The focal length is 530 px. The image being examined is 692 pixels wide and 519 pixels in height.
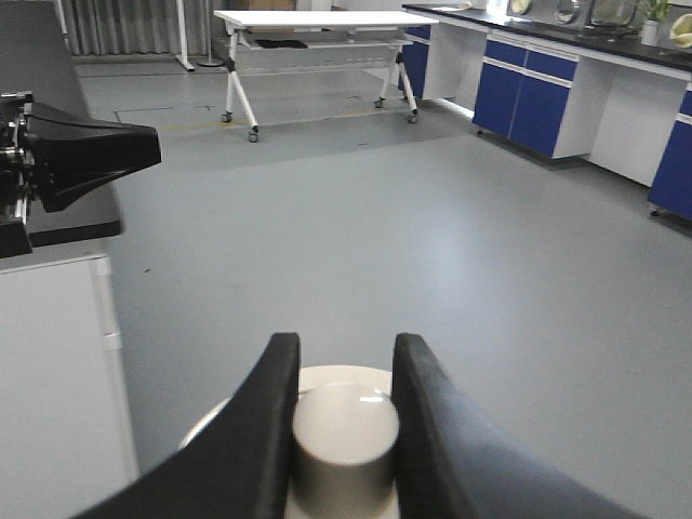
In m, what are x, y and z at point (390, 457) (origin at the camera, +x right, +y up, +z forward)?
(0.008, -0.038, 0.094)

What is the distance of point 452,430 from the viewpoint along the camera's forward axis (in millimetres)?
82

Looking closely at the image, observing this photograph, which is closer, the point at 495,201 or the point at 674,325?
the point at 674,325

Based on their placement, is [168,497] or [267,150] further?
[267,150]

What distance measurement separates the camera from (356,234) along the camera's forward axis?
2.424 meters

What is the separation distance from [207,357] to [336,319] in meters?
0.450

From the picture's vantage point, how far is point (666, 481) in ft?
4.372

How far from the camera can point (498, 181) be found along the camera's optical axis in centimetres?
307.8

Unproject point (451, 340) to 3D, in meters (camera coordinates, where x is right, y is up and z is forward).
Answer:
(0.358, -0.339, 1.791)

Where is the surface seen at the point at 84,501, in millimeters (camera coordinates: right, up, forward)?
(-495, -505, 1038)

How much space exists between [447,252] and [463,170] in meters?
1.033

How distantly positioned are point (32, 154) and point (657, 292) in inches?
90.97

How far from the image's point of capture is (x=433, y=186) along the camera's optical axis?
296.4cm

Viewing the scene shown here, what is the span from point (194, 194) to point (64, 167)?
247.6cm

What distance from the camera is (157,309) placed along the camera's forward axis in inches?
73.22

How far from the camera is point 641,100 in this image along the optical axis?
9.884 ft

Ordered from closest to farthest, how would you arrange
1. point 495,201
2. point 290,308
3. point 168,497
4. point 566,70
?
point 168,497
point 290,308
point 495,201
point 566,70

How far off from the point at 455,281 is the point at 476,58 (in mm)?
2567

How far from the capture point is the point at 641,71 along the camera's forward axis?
297.8 centimetres

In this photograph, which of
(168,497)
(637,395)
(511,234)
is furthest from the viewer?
(511,234)

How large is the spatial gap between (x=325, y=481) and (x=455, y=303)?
1.950 m

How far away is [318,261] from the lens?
7.213ft
